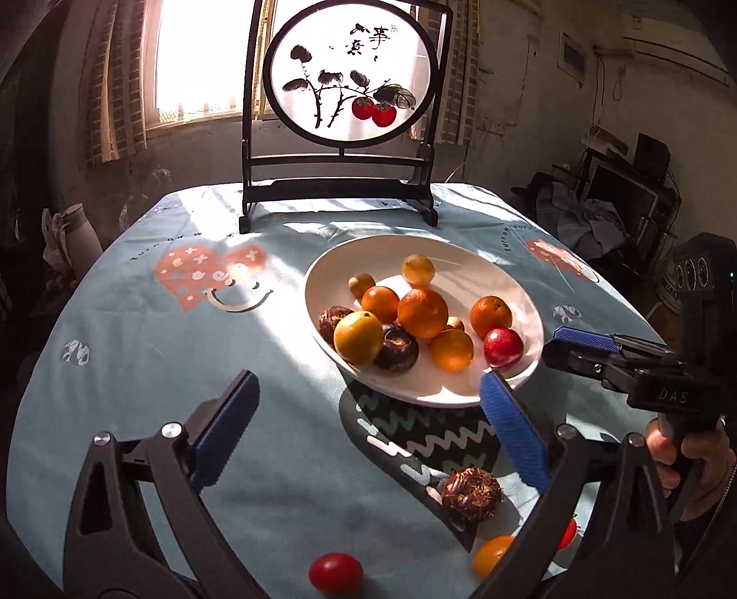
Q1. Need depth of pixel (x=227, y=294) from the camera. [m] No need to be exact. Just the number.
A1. 0.29

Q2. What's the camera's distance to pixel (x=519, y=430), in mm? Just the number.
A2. 76

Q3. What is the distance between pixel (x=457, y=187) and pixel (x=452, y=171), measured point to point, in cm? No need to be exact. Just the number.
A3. 51

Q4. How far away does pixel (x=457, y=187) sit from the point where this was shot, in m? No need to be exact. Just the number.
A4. 0.72

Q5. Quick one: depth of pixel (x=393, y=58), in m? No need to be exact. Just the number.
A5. 0.36

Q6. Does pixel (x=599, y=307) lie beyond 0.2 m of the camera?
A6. Yep

